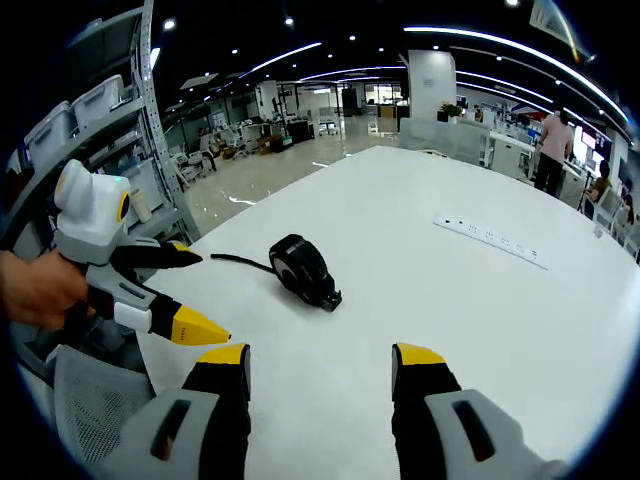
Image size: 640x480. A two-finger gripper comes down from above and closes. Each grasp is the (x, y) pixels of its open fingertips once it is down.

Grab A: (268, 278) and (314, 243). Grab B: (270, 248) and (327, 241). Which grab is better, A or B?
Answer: A

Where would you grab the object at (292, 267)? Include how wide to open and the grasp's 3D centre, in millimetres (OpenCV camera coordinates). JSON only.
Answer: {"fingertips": [[266, 266], [329, 259]], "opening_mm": 87, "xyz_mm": [-37, 24, 281]}

